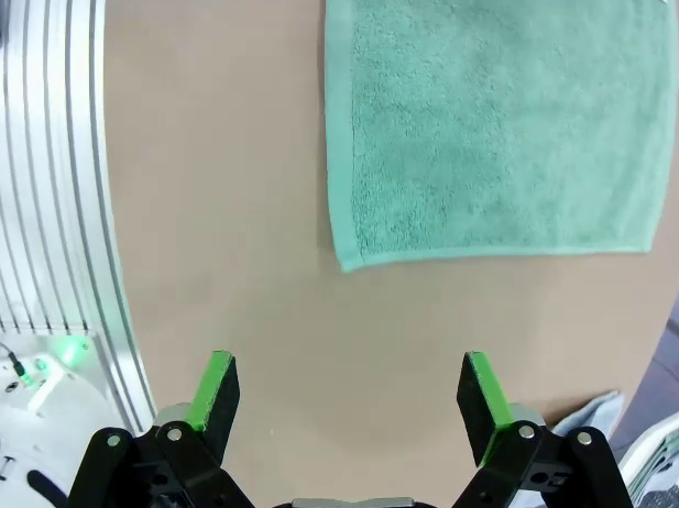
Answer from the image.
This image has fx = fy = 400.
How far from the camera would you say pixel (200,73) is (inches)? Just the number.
9
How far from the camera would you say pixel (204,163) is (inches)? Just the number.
10
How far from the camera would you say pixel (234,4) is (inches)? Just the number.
8
